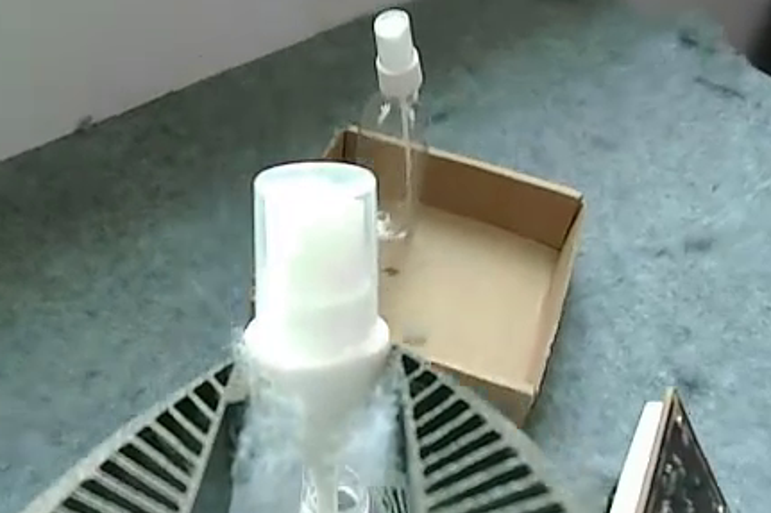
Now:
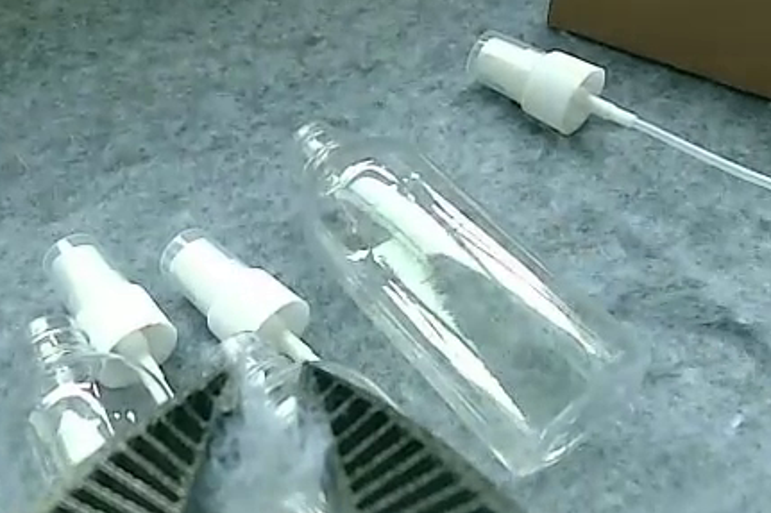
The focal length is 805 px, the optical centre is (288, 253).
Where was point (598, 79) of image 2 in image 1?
hidden
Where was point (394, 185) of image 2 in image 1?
out of view
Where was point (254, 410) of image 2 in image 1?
moved
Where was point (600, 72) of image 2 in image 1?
hidden
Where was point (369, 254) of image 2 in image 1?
out of view
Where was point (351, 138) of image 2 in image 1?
hidden
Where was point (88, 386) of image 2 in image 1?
out of view
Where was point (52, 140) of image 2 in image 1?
out of view
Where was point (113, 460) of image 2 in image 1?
on the gripper
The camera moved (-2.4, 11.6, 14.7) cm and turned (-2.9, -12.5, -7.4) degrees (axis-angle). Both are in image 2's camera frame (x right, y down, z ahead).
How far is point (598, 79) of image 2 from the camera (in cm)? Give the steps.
Match in image 1: hidden, so can't triangulate
Estimated depth ≈ 25.8 cm
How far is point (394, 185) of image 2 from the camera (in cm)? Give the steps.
Match in image 1: out of view, so can't triangulate
Estimated depth ≈ 22.3 cm
